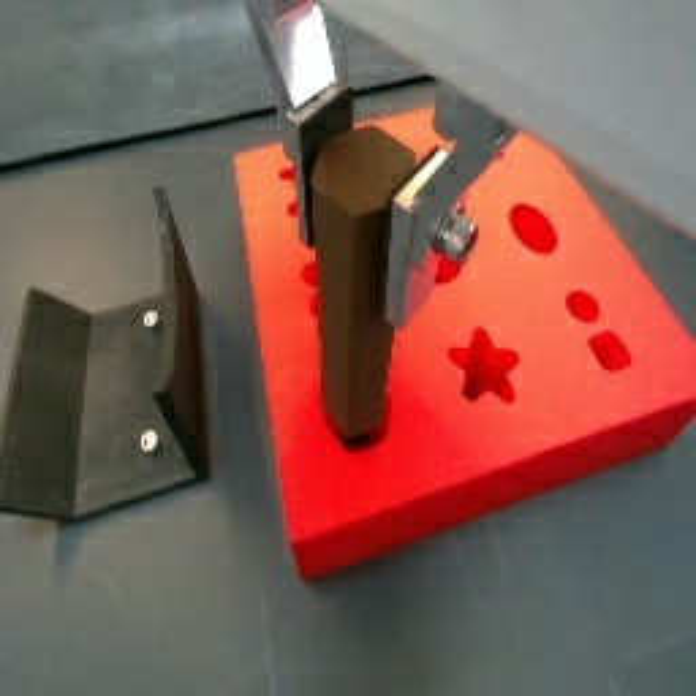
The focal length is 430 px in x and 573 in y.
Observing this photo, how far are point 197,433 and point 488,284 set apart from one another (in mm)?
182

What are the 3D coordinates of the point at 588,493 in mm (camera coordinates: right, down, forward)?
(144, 63, 244)

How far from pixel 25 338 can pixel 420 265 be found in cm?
26.0

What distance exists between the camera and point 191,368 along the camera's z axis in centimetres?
25.8

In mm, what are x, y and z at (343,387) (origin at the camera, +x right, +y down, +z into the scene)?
(2, 13, 179)

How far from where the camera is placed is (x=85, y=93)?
0.407 m

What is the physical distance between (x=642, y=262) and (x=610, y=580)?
19.7cm

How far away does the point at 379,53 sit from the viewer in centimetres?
44.3

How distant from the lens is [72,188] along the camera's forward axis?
1.277ft

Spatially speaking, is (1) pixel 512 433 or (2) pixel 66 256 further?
(2) pixel 66 256

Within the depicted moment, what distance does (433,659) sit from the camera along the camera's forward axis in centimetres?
20.8

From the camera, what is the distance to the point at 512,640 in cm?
21.1

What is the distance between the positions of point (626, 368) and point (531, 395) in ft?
0.181

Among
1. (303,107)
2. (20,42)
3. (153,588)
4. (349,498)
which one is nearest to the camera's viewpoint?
(303,107)

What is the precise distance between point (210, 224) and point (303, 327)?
0.537ft

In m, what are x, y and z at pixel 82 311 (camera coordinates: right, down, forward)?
(-0.186, -0.020, 0.304)

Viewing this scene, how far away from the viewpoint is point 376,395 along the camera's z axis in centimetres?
19.0

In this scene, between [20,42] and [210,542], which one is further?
[20,42]

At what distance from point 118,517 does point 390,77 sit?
39.7 centimetres

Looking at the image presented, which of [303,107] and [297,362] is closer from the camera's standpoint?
[303,107]

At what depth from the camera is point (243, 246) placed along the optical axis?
1.138 feet

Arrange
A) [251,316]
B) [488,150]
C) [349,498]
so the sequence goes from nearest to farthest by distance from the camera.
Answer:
[488,150] < [349,498] < [251,316]

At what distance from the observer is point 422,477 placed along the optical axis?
199 mm
